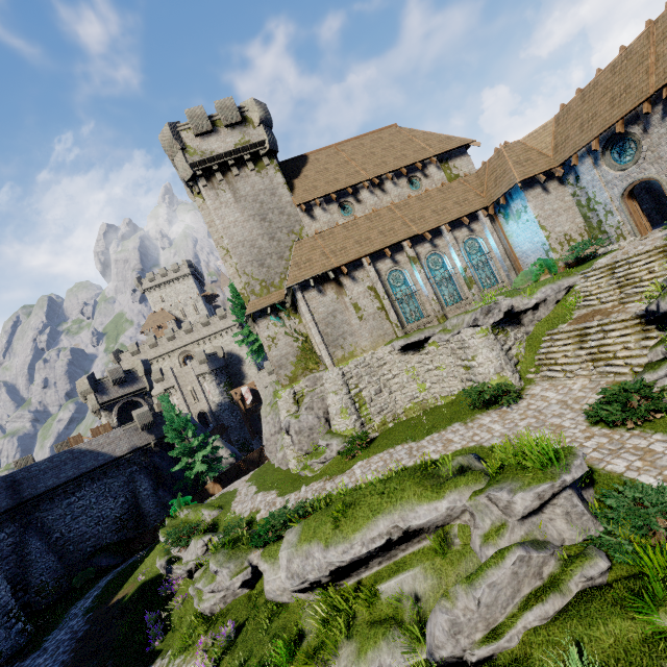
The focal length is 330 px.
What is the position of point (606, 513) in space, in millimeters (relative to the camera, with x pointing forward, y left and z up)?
(6879, -5621, -3708)

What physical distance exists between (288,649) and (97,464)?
29.1m

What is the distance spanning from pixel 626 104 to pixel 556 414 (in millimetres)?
15971

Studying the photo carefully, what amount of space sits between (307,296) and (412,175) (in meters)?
13.8

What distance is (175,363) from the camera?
2207 inches

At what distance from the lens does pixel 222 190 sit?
78.8 feet

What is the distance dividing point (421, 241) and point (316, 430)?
1417 cm

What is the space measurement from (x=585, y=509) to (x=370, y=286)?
16.3 meters

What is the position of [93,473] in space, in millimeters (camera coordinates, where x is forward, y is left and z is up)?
(30391, 21891, -12774)

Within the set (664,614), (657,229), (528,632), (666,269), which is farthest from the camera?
(657,229)

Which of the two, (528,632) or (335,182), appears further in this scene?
(335,182)

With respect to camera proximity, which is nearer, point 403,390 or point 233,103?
point 403,390

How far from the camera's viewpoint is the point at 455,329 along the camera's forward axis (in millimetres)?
17734

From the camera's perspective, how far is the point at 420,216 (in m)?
23.0

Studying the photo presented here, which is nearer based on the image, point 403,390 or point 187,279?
point 403,390

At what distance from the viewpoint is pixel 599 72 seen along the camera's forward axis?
18.3m

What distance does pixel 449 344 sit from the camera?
18.2 metres

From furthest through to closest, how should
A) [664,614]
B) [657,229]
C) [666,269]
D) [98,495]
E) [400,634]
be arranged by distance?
1. [98,495]
2. [657,229]
3. [666,269]
4. [400,634]
5. [664,614]

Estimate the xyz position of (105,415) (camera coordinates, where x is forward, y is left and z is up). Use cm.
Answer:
(3594, 2454, -882)

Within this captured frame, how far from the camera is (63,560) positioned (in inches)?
1100

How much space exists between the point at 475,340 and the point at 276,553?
12.8 metres

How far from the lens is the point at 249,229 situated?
78.6ft

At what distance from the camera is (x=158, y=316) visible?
66938 mm
